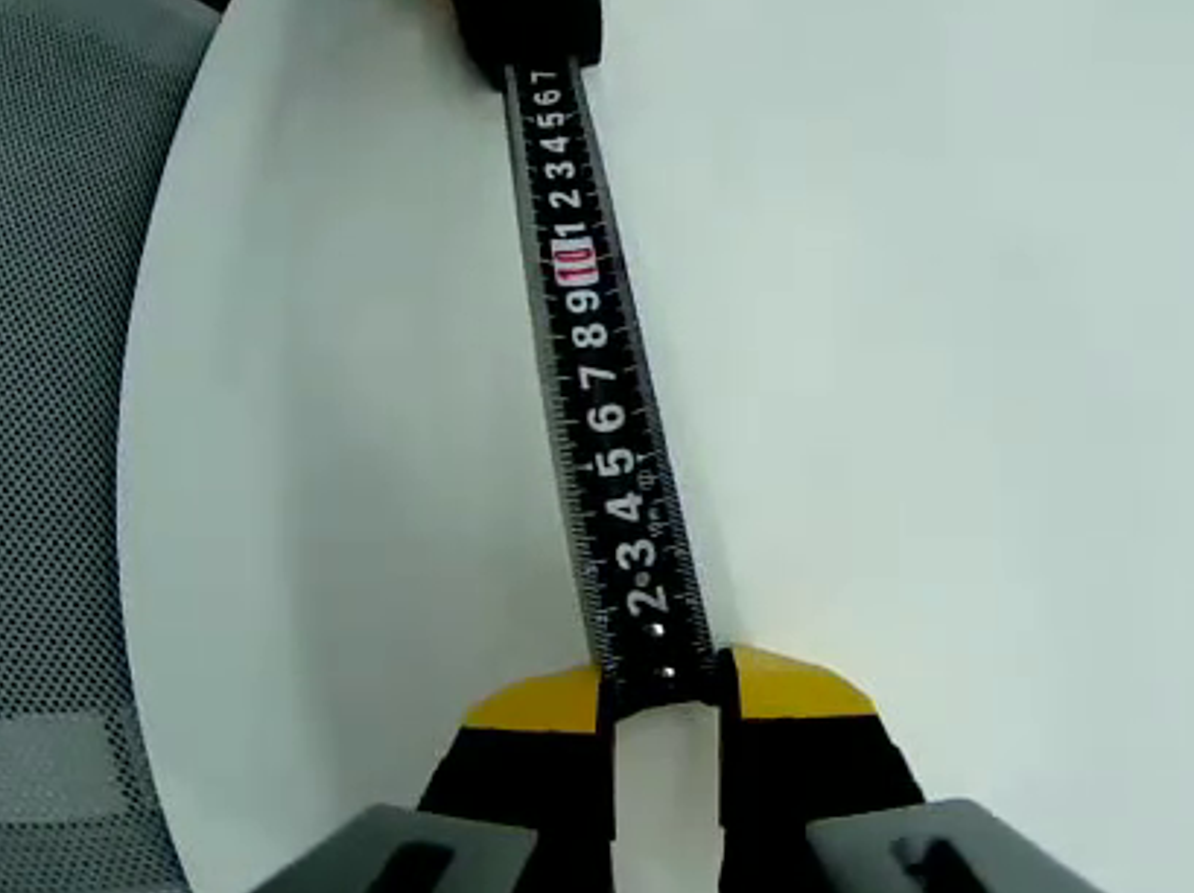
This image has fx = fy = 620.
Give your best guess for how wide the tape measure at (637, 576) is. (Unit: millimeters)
24 mm
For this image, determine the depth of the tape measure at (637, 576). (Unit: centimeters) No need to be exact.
12 cm
